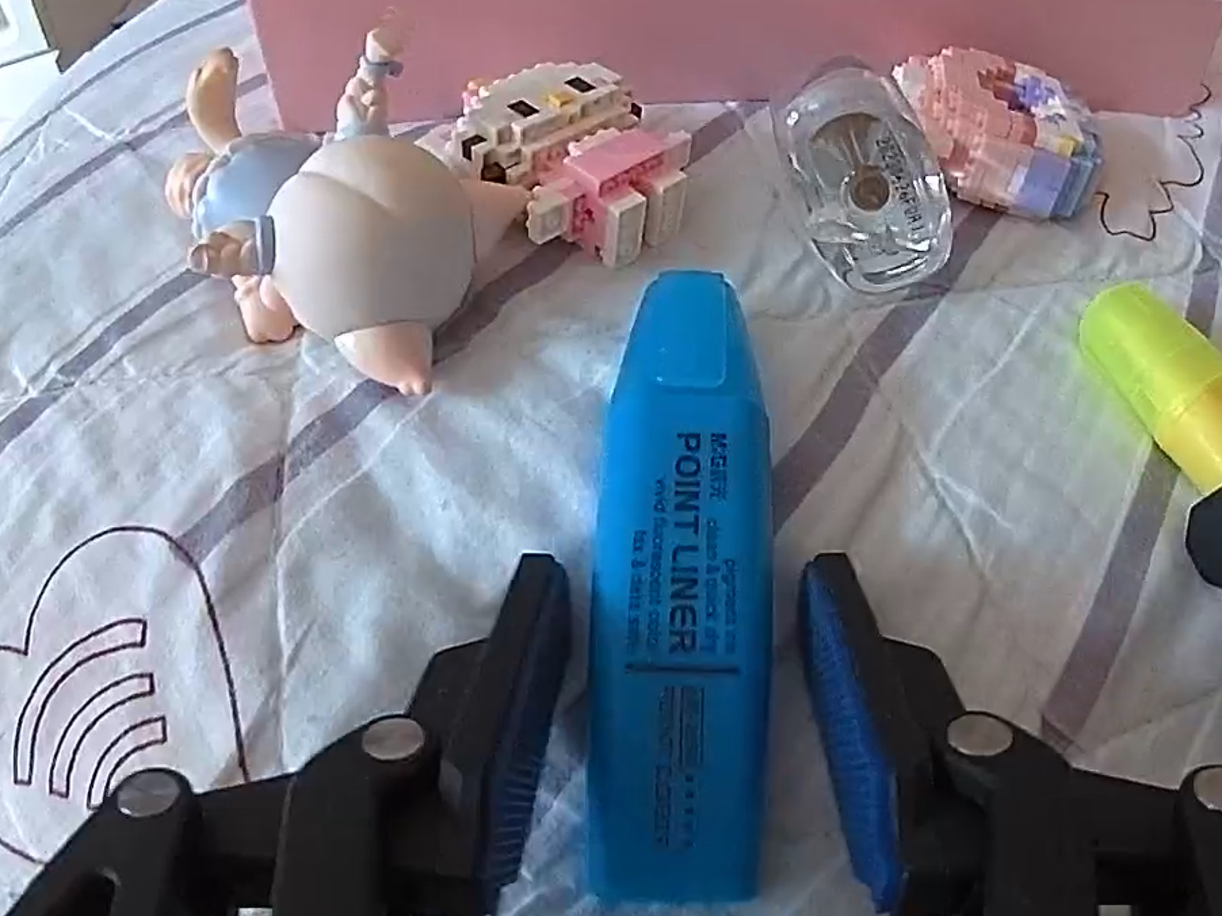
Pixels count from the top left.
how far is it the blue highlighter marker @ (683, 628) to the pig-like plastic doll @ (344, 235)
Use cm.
8.3 cm.
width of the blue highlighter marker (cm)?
2.4 cm.
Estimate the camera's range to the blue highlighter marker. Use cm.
10.4 cm.
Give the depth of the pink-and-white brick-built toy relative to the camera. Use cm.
16.1 cm.
